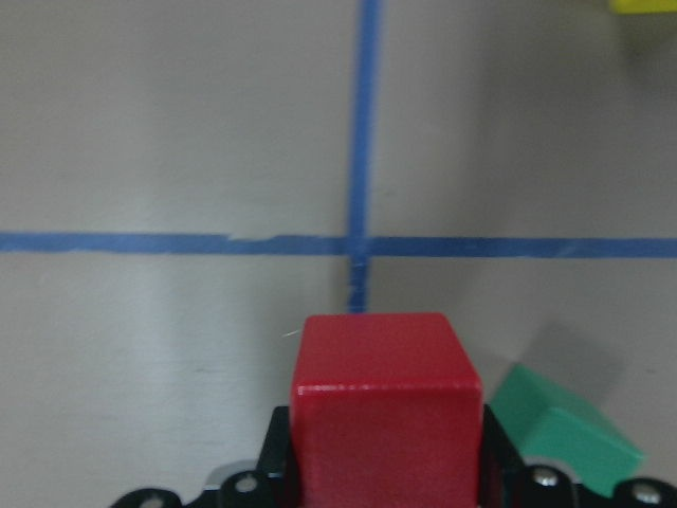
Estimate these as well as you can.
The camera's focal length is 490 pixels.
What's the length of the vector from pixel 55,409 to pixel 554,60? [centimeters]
Approx. 30.3 cm.
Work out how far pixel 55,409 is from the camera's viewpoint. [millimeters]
Approx. 257 mm.
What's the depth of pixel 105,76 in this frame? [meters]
Approx. 0.227 m.
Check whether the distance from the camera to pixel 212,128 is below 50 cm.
Yes.
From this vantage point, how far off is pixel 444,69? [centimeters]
Approx. 22.7 cm.
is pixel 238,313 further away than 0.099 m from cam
Yes.
